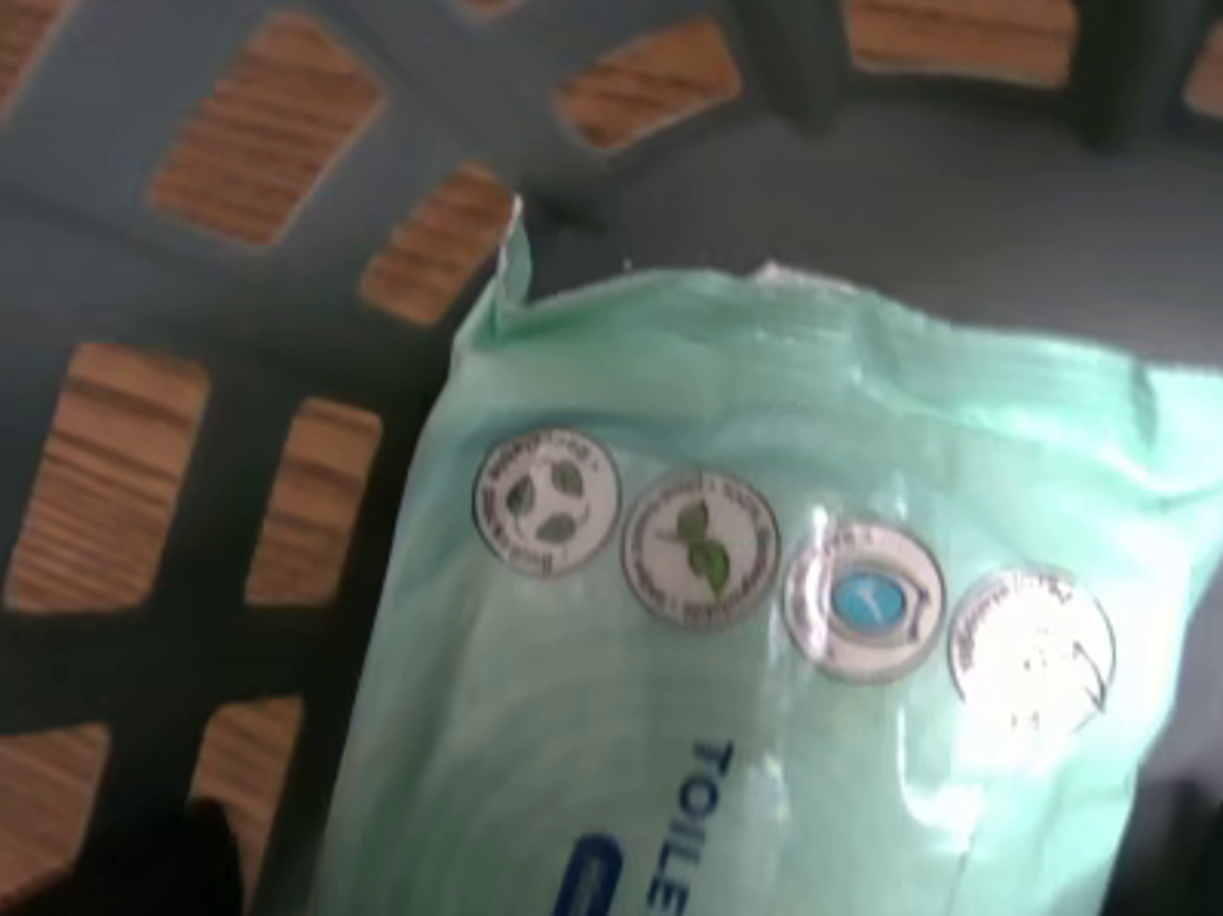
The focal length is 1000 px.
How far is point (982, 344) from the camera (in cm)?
9.6
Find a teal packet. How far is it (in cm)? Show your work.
Pixel: (816, 528)
Edges: (382, 615), (1126, 813)
Apparent size = √((1126 - 382)² + (813 - 615)²) = 770 px
Real size ≈ 7.3 cm
Distance from the camera = focal length × real size / apparent size = 1000 × 7.3 / 770 = 9.5 cm
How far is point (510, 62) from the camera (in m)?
0.082
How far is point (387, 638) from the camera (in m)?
0.097
